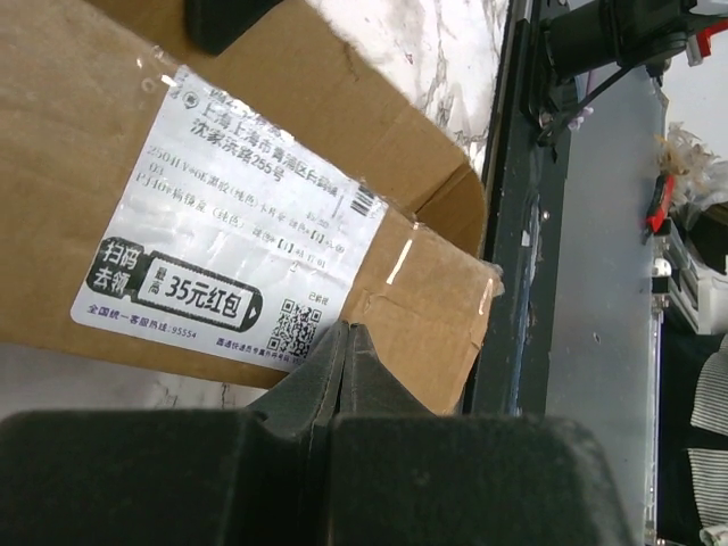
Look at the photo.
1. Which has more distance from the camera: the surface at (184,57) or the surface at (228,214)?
surface at (184,57)
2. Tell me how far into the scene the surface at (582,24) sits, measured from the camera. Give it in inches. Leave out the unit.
17.0
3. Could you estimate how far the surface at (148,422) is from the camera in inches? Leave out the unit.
1.3
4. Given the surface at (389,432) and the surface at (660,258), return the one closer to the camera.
surface at (389,432)
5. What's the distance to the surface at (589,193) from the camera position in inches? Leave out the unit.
22.0
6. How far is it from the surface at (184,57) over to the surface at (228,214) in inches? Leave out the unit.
2.8
